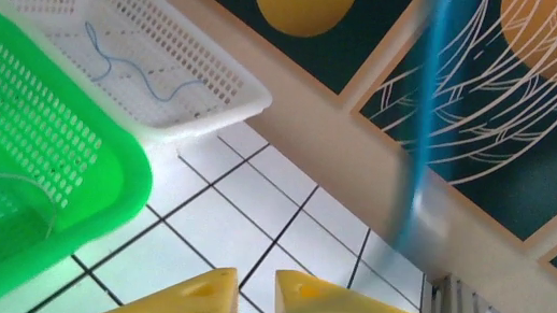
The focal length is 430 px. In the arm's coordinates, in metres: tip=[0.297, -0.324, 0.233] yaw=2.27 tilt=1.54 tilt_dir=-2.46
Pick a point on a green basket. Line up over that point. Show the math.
Green basket: pixel (37, 123)
Where the gripper would land: below the image
Offset right in the image ≈ -0.110 m
Offset up in the image ≈ 0.243 m
Image right, in the arm's axes = (cos(yaw), sin(yaw)) = (cos(2.27), sin(2.27)) = (-0.644, 0.765)
Image up, in the arm's axes = (-sin(yaw), cos(yaw)) = (-0.765, -0.644)
Move = offset right × image right + offset up × image up = -0.110 × (-0.644, 0.765) + 0.243 × (-0.765, -0.644) = (-0.115, -0.241) m
Target = tip + move = (0.297, -0.324) + (-0.115, -0.241) = (0.182, -0.565) m
Distance to move = √((-0.115)² + (-0.241)²) = 0.267 m
Lined up before moving (within 0.02 m)? 0.267 ≥ 0.02, so no
